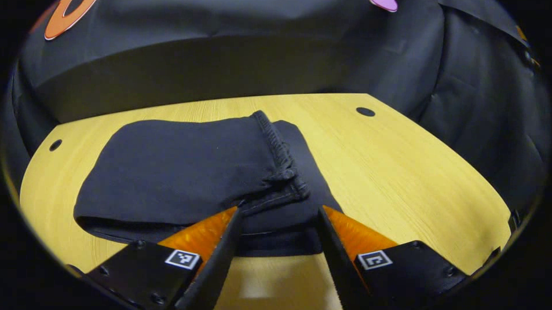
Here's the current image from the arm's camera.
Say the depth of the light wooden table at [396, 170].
9.7 in
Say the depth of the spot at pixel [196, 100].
15.7 in
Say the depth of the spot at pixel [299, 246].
6.3 in
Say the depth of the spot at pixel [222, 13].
9.9 in
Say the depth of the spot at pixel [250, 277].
5.2 in
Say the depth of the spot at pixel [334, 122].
13.8 in
